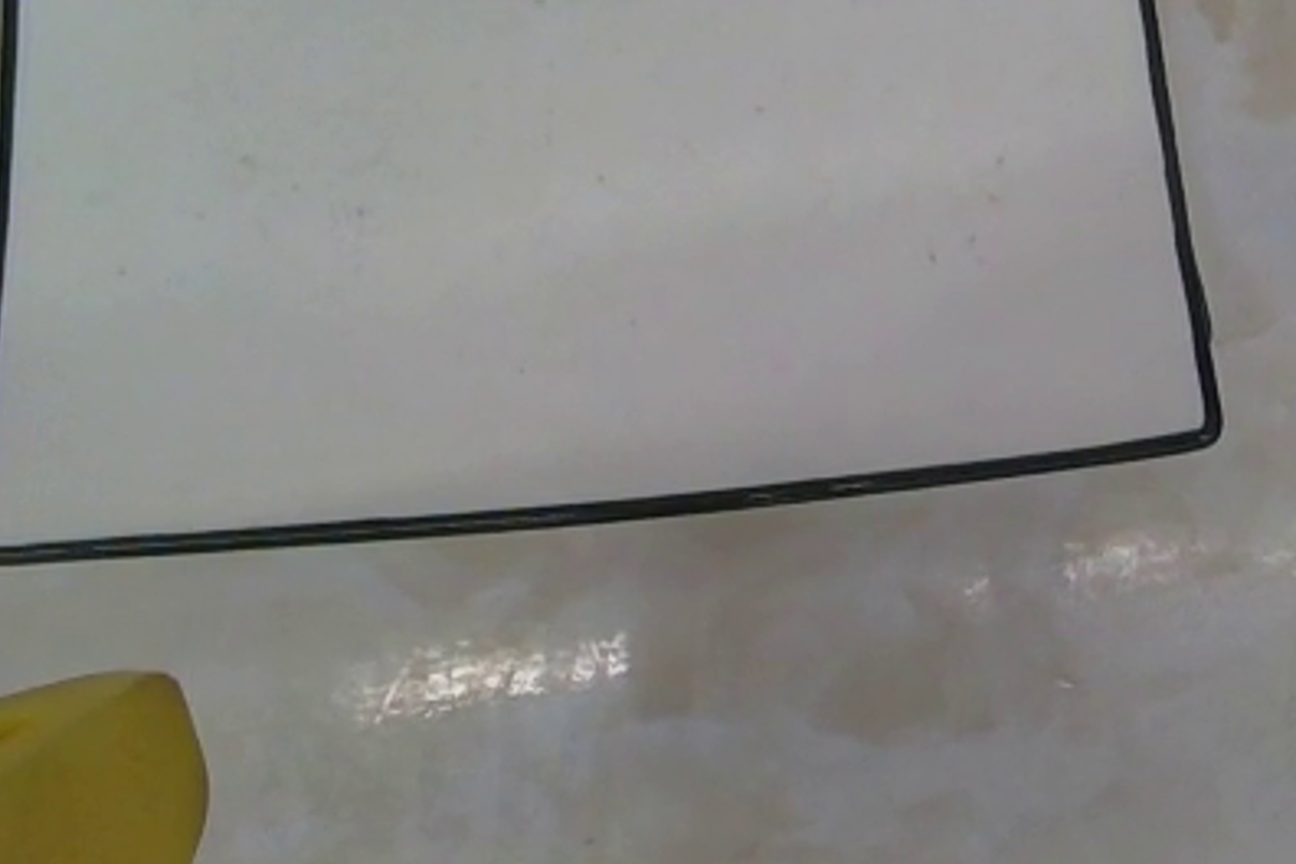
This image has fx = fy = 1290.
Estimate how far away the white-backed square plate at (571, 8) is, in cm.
27.1
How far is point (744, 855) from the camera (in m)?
0.243
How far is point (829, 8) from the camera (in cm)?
26.8
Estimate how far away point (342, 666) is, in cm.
25.0
